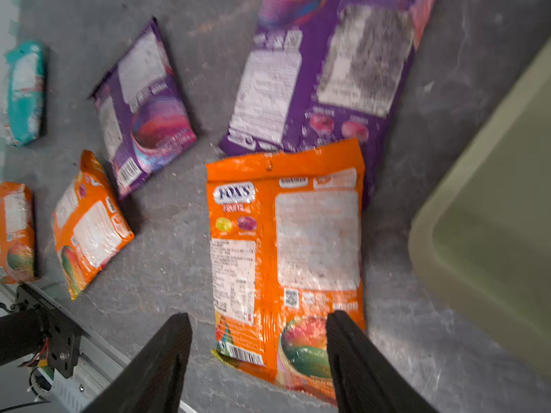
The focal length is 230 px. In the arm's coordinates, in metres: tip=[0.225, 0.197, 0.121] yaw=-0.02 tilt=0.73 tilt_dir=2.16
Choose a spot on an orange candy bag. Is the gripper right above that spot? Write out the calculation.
Orange candy bag: at (284, 201)
Spot straight below the gripper: (310, 289)
Error right in the image ≈ -0.018 m
Error up in the image ≈ 0.060 m
Image right, in the arm's axes = (cos(yaw), sin(yaw)) = (cos(-0.02), sin(-0.02)) = (1.000, -0.020)
Image up, in the arm's axes = (-sin(yaw), cos(yaw)) = (0.020, 1.000)
Move = error right × image right + error up × image up = -0.018 × (1.000, -0.020) + 0.060 × (0.020, 1.000) = (-0.017, 0.060) m
New position = tip + move = (0.225, 0.197) + (-0.017, 0.060) = (0.208, 0.257) m
Length of the move = √((-0.017)² + 0.060²) = 0.062 m
Lined up (within 0.02 m)? 0.062 ≥ 0.02, so no
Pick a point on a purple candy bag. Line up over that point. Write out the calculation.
Purple candy bag: at (142, 115)
Spot straight below the gripper: (310, 289)
Error right in the image ≈ -0.176 m
Error up in the image ≈ 0.153 m
Image right, in the arm's axes = (cos(yaw), sin(yaw)) = (cos(-0.02), sin(-0.02)) = (1.000, -0.020)
Image up, in the arm's axes = (-sin(yaw), cos(yaw)) = (0.020, 1.000)
Move = error right × image right + error up × image up = -0.176 × (1.000, -0.020) + 0.153 × (0.020, 1.000) = (-0.173, 0.157) m
New position = tip + move = (0.225, 0.197) + (-0.173, 0.157) = (0.052, 0.354) m
Length of the move = √((-0.173)² + 0.157²) = 0.234 m
Lined up already (within 0.02 m)? 0.234 ≥ 0.02, so no
